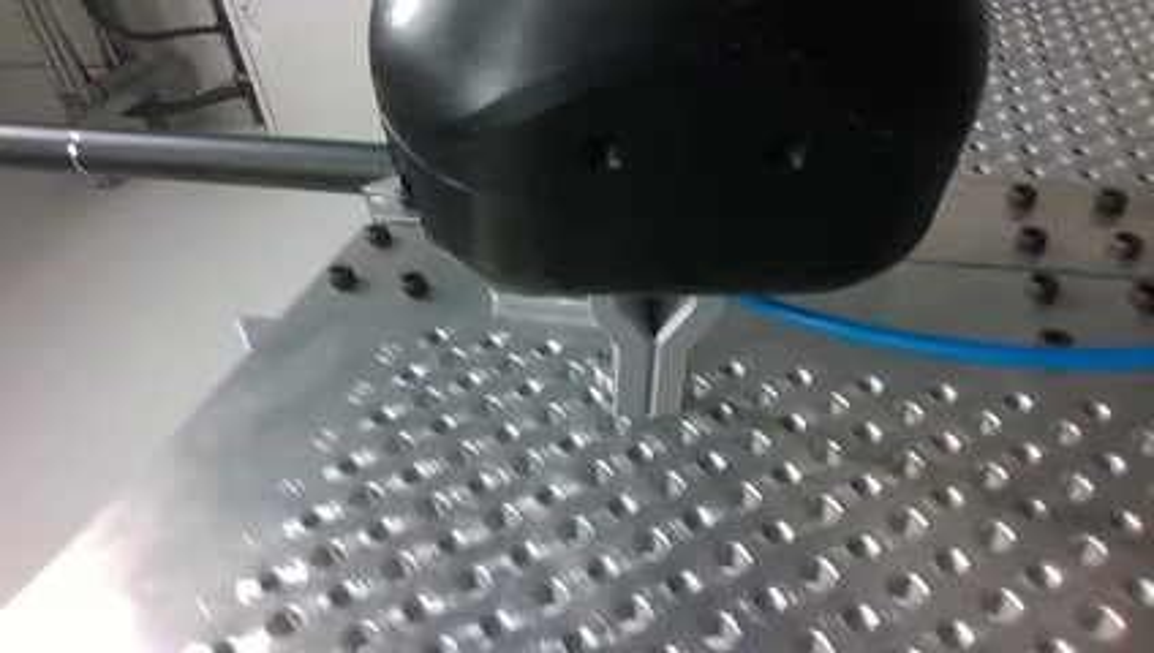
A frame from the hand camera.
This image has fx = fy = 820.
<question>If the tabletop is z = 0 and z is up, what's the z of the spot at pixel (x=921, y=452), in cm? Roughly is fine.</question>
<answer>It's 0 cm up.</answer>
